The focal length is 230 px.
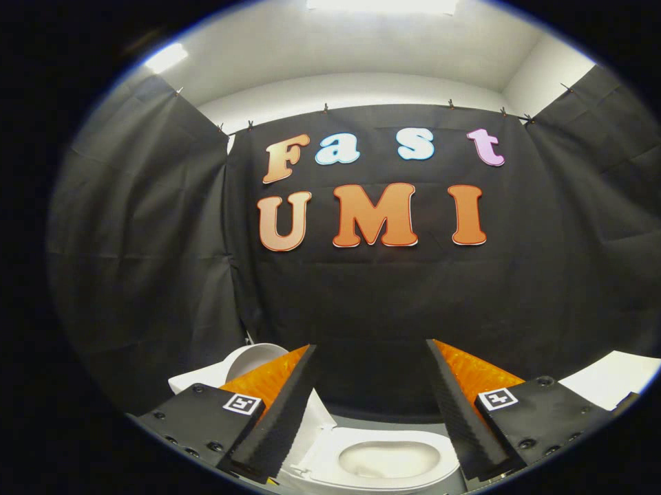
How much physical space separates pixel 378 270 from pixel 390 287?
0.343 ft

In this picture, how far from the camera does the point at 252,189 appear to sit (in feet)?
4.18

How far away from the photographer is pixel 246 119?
4.715 feet

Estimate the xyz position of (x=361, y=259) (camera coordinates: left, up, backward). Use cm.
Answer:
(-13.9, -6.3, -102.2)

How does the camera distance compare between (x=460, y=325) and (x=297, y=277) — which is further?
(x=297, y=277)

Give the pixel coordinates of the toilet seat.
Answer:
[400, 471]

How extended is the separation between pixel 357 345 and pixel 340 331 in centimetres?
12.0

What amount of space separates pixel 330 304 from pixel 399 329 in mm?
355

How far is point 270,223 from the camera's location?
3.924 feet

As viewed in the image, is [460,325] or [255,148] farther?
[255,148]

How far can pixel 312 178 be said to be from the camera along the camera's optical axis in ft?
3.75

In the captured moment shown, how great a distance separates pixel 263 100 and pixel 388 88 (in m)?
1.01

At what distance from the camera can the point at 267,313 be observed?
3.976 feet

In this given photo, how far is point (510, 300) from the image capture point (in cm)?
77.8

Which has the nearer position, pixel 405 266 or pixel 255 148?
pixel 405 266

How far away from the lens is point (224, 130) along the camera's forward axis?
1.48 metres

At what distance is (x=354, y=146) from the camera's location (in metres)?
1.09

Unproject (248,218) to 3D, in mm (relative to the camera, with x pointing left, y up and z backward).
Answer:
(485, 192, -1263)
